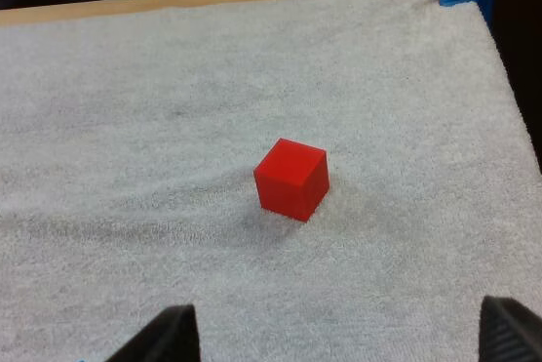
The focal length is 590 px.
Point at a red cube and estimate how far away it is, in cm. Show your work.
Position in the image: (291, 178)
Opposite edges: (256, 166), (327, 190)
Apparent size = sqrt((327 - 256)^2 + (190 - 166)^2) = 75 px
Physical size ≈ 5.8 cm
Distance = focal length * physical size / apparent size = 590 * 5.8 / 75 = 45.6 cm
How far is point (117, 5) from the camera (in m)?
0.682
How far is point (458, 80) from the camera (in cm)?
53.5
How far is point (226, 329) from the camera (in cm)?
37.9
